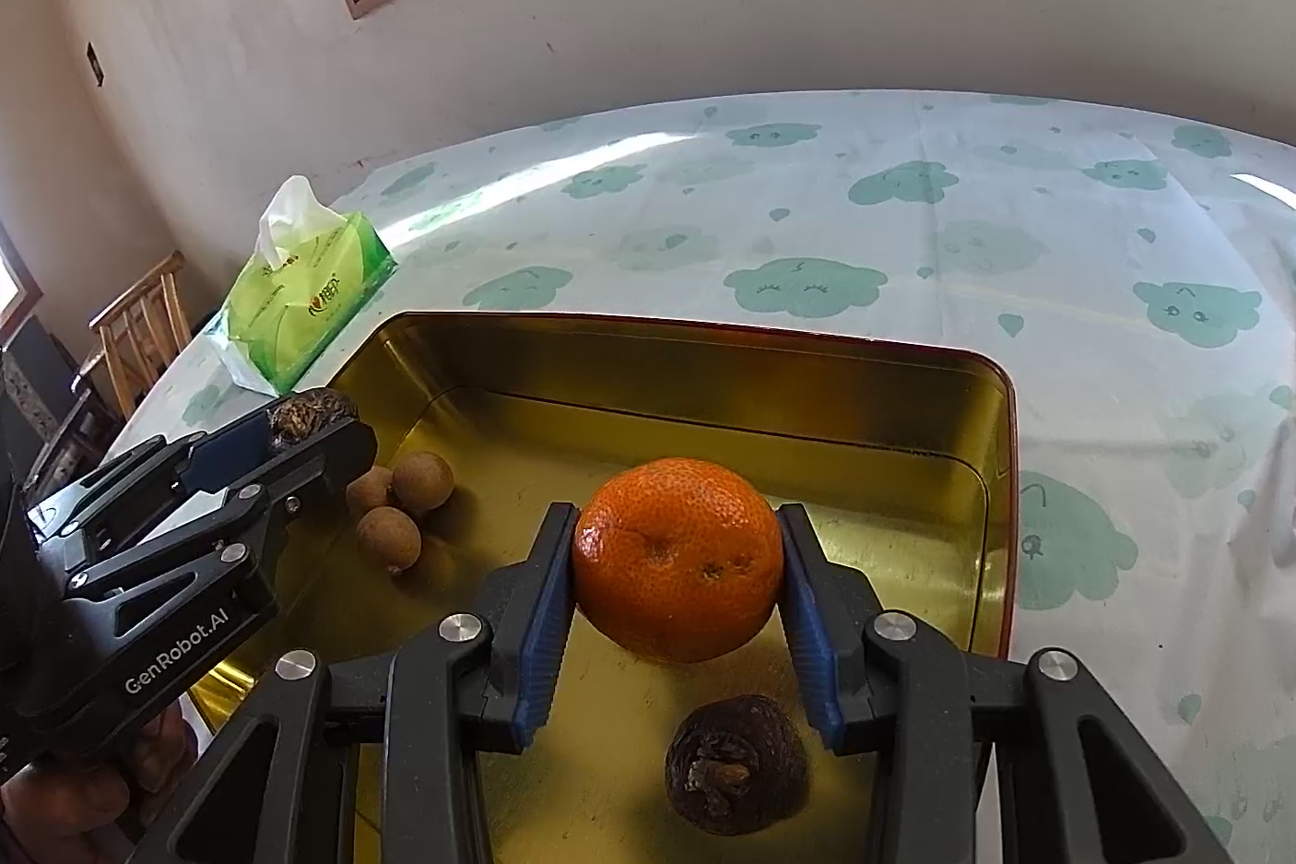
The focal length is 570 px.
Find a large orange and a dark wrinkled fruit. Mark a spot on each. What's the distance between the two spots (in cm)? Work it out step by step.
Large orange: pixel (677, 548), depth ≈ 9.6 cm
Dark wrinkled fruit: pixel (737, 761), depth ≈ 10.3 cm
Offset in the image plane ≈ 5.6 cm
Depth offset = 10.3 − 9.6 = 0.7 cm
Straight-line distance = √(offset in the image plane² + depth offset²) = √(5.6² + 0.7²) = 5.6 cm
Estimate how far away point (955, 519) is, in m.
0.152
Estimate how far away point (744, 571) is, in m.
0.096
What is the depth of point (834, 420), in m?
0.172
